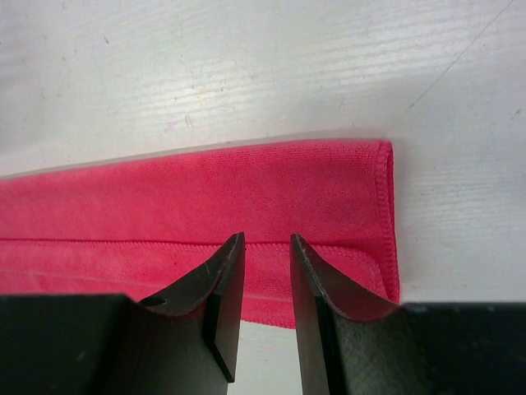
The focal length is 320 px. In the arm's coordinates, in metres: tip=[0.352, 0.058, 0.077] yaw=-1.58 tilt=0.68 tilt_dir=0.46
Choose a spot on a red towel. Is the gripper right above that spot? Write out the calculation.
Red towel: pixel (123, 226)
Where the gripper would land: (300, 206)
Gap right in the image: about -0.147 m
Gap up in the image: about -0.032 m
Image right, in the arm's axes = (cos(yaw), sin(yaw)) = (cos(-1.58), sin(-1.58)) = (-0.009, -1.000)
Image up, in the arm's axes = (-sin(yaw), cos(yaw)) = (1.000, -0.009)
Move = gap right * image right + gap up * image up = -0.147 * (-0.009, -1.000) + (-0.032) * (1.000, -0.009) = (-0.031, 0.147) m
Target = tip + move = (0.352, 0.058) + (-0.031, 0.147) = (0.321, 0.205) m
Length of the move = sqrt((-0.031)^2 + 0.147^2) = 0.150 m
Lined up (within 0.02 m)? 0.150 >= 0.02, so no
